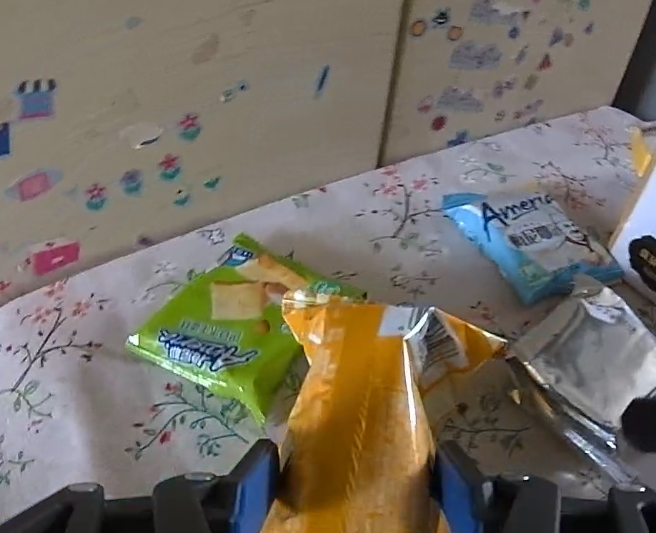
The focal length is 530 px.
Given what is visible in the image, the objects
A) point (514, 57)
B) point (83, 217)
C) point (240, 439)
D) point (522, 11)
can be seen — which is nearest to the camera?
point (240, 439)

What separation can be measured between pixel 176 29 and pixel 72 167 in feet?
0.240

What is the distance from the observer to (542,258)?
242 mm

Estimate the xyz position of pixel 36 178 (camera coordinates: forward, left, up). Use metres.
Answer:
(0.203, 0.126, 0.041)

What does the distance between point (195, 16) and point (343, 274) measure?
13.6cm

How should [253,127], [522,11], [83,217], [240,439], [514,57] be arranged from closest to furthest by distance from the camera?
[240,439] → [83,217] → [253,127] → [522,11] → [514,57]

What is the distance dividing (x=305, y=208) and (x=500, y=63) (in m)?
0.160

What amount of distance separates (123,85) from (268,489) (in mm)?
170

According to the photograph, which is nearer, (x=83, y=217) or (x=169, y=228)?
(x=83, y=217)

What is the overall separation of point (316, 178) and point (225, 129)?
6.9 centimetres

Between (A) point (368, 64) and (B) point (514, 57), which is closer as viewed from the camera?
(A) point (368, 64)

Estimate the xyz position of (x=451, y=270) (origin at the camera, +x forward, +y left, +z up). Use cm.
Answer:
(25.8, -6.1, -0.1)

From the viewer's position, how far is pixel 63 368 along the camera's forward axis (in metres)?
0.203

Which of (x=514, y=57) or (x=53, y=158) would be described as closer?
(x=53, y=158)

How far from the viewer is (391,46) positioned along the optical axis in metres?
0.260

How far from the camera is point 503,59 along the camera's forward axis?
31.0cm

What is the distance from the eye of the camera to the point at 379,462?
0.104 meters

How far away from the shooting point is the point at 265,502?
0.105 m

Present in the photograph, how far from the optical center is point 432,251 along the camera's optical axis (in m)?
0.268

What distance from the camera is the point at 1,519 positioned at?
153 mm

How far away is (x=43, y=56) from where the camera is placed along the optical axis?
17.2 centimetres

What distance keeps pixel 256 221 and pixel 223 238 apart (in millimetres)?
21

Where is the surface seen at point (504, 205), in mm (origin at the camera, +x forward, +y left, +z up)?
(269, -92, 34)
